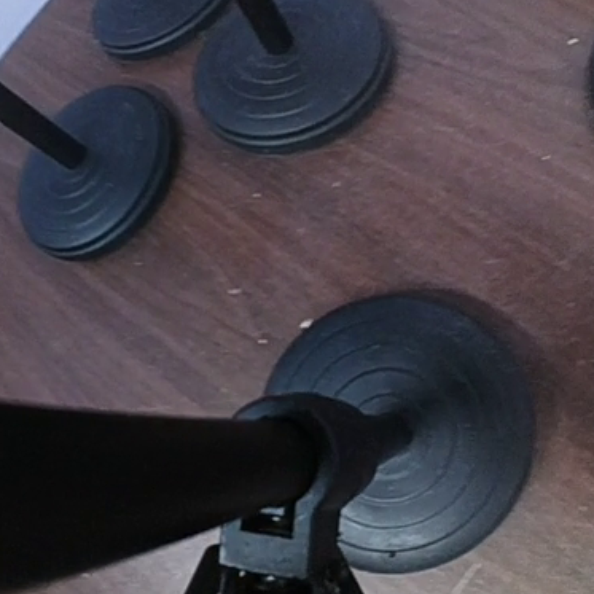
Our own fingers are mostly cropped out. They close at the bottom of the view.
jaw tips to the clip stand at [96, 175] forward along the tool axis	0.220m
finger alignment to the clip stand at [96, 175]	Left: 0.096m, then up: 0.024m
